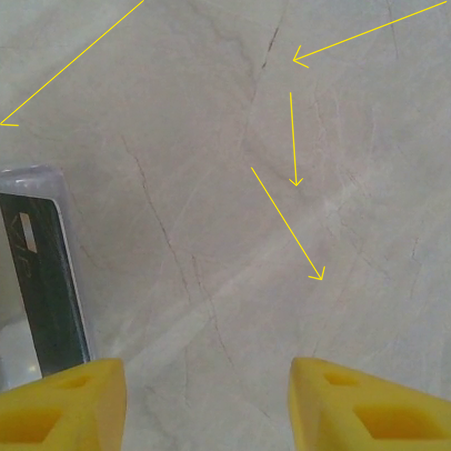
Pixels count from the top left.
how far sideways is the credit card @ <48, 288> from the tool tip left: 5.1cm
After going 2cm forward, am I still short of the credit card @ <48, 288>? yes
